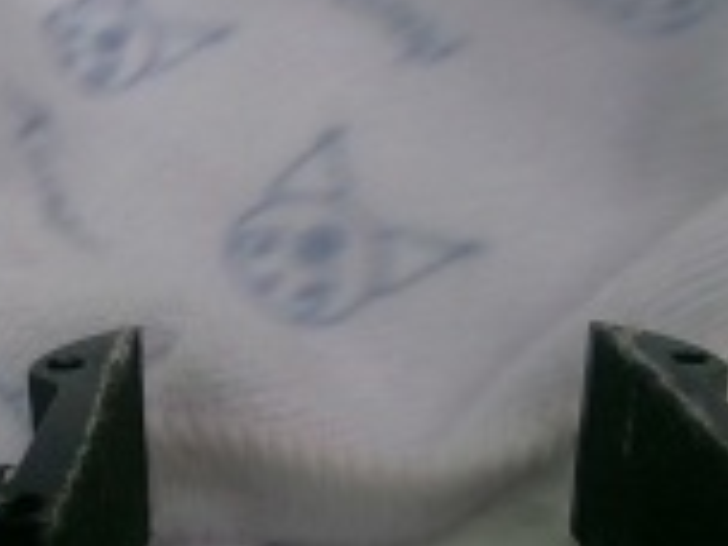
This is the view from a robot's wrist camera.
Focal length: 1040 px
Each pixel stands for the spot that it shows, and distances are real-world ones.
How distant is the point at (198, 2) from the point at (165, 534)? -> 0.092 m
Figure out the depth difference between the point at (160, 50) and the closer point at (165, 534) -> 0.057 m
Estimate the true distance between the point at (443, 361) and the point at (682, 16). -> 0.056 m
Say the depth of the point at (198, 2). -> 0.163 m
Along the viewing direction, how far away is the point at (241, 538)? -> 0.101 m
